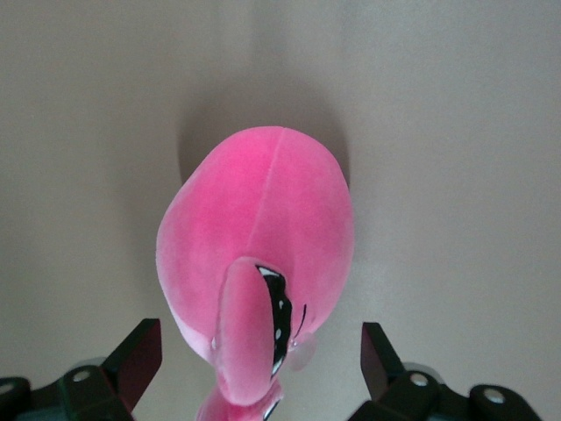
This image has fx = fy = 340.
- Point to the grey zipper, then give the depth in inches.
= not found
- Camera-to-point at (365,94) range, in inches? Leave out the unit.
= 9.6
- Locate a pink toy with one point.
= (262,220)
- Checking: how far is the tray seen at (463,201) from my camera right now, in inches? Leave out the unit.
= tray not visible
